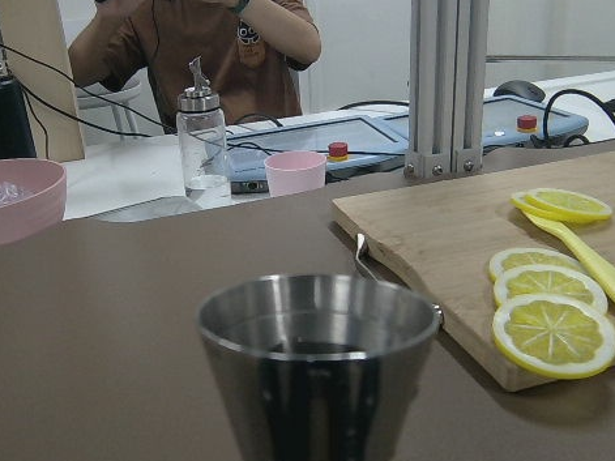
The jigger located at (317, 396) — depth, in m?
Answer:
approximately 0.136 metres
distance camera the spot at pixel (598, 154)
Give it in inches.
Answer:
approximately 22.7 inches
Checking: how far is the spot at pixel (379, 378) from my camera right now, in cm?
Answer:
approximately 13.9 centimetres
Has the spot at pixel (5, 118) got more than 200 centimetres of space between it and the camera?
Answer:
no
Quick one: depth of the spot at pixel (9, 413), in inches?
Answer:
approximately 12.2 inches
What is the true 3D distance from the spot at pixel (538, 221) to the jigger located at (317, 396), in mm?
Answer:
approximately 334 millimetres
